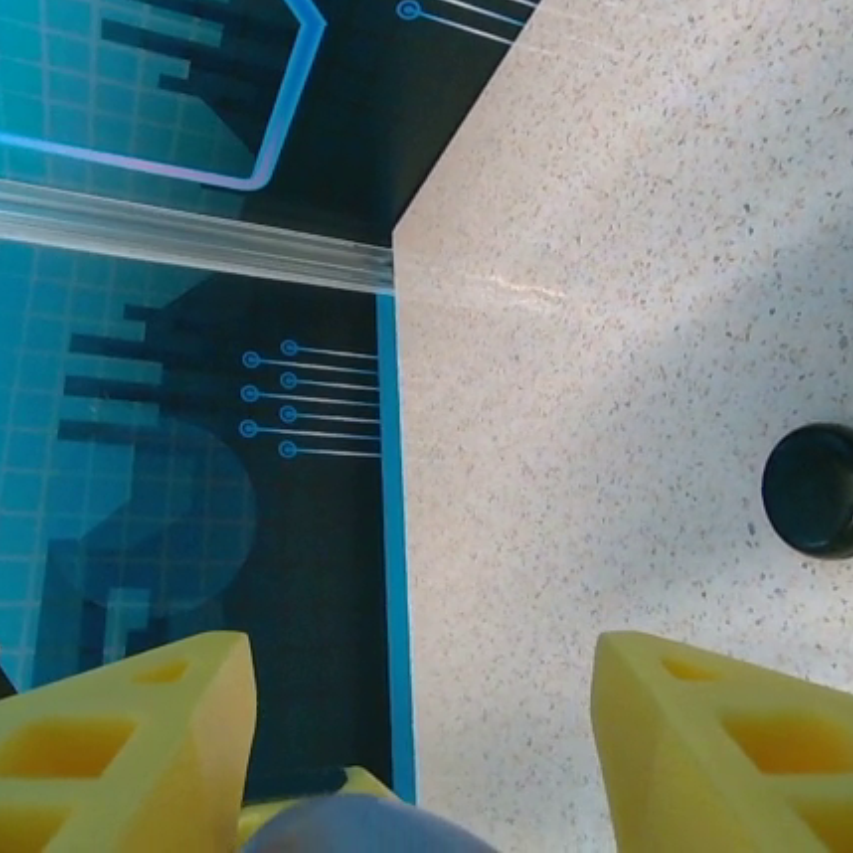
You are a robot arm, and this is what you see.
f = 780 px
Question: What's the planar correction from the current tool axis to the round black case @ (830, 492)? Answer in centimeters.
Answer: 14.5 centimeters right, 8.2 centimeters down

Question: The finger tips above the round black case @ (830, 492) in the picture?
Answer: no

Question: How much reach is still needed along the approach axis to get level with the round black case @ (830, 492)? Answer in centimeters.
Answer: 15.9 centimeters

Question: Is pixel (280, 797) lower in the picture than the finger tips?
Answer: yes

